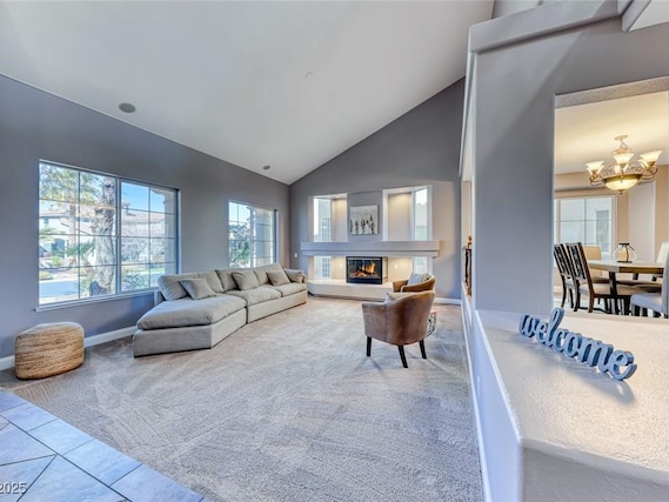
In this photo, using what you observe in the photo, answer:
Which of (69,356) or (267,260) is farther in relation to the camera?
(267,260)

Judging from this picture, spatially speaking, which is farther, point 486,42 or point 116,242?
point 116,242

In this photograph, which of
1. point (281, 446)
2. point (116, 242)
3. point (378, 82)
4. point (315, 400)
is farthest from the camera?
point (378, 82)

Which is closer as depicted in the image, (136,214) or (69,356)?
(69,356)

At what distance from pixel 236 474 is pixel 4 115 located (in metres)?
4.24

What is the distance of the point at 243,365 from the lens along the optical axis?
3.10 metres

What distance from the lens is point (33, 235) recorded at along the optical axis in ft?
10.9

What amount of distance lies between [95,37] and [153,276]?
3.16 m

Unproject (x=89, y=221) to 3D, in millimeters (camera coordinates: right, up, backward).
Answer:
(-3255, 391, -3930)

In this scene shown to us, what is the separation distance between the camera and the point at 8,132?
315 centimetres

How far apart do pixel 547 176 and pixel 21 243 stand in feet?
16.4

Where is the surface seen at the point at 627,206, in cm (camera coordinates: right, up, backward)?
(561, 85, -557)

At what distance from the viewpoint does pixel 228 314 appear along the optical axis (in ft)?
13.3

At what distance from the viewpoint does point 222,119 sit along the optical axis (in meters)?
4.84

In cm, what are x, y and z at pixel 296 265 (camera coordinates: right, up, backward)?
(-101, -38, -791)

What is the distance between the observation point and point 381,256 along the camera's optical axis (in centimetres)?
688

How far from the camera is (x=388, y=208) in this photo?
727cm

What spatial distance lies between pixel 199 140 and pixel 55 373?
12.7 ft

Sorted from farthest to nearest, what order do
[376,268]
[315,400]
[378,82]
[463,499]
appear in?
[376,268], [378,82], [315,400], [463,499]

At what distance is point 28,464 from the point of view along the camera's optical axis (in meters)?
1.53

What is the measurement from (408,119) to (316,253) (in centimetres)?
383

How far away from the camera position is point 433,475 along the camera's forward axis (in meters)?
1.62

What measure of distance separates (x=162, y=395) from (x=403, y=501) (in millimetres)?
2060
